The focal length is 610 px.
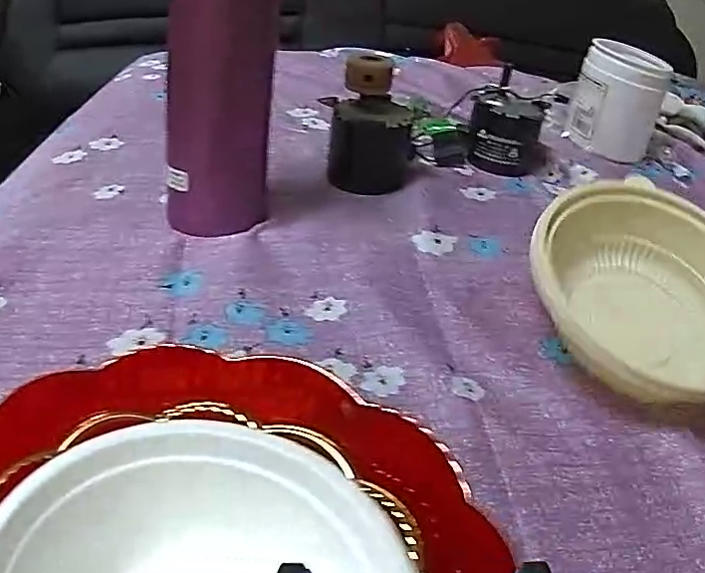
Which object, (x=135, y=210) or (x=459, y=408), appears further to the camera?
(x=135, y=210)

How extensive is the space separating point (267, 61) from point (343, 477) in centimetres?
24.8

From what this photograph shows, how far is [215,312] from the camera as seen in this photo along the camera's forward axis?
312 mm

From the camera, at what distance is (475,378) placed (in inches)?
11.47

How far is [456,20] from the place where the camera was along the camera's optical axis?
55.57 inches

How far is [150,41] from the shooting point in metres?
1.387

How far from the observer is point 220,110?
1.082 ft

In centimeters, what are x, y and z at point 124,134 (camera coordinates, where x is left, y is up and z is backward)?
(19.0, 13.4, -48.0)

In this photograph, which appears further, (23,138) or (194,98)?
(23,138)

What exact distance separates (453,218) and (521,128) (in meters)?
0.118

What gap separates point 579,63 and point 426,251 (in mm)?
1344

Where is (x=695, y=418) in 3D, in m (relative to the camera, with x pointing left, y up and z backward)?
(-0.182, -0.063, -0.282)

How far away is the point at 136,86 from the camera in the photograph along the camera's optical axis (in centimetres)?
58.2

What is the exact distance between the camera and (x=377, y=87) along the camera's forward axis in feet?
1.339

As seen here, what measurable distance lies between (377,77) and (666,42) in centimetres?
145.4

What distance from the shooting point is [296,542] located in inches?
6.74

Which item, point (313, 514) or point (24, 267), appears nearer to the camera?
point (313, 514)

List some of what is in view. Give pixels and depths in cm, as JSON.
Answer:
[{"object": "purple flowered tablecloth", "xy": [319, 307], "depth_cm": 32.3}, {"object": "white tub", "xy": [617, 98], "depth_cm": 51.6}, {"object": "purple flask", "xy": [229, 48], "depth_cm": 31.1}]
